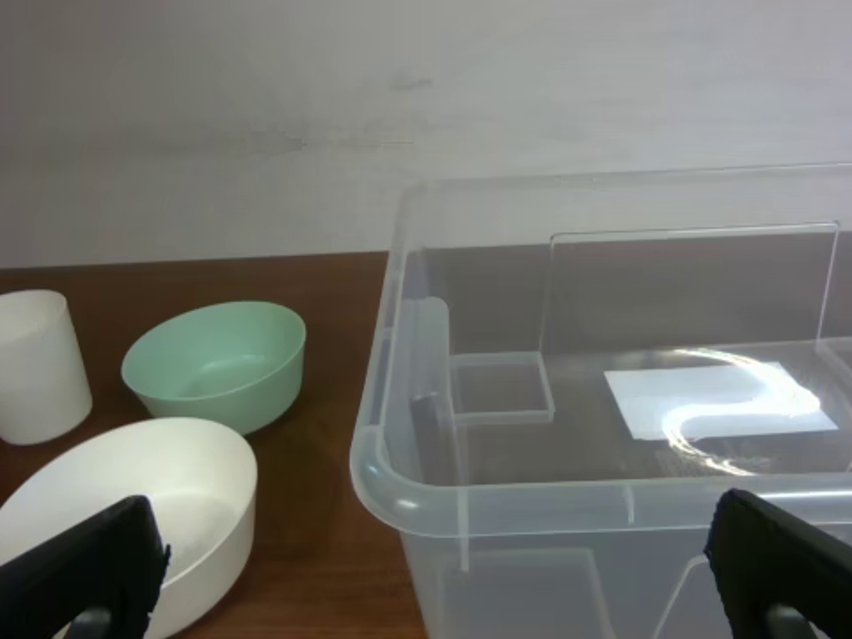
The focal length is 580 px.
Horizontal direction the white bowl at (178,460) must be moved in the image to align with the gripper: right.
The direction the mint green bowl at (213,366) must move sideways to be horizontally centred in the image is right.
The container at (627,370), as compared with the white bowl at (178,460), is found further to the right in the image.
